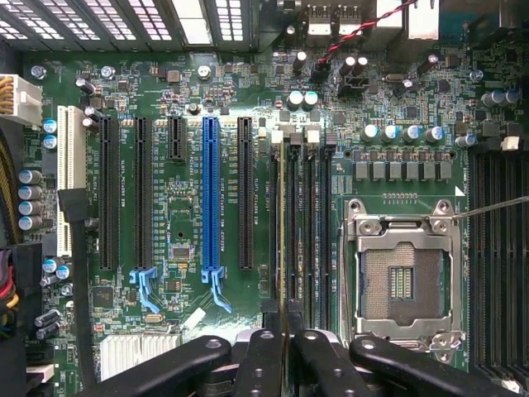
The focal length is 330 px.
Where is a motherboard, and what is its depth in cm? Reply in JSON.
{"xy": [249, 181], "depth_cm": 19.7}
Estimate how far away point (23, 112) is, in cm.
18.0
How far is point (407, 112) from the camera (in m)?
0.202
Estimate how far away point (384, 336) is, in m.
0.196
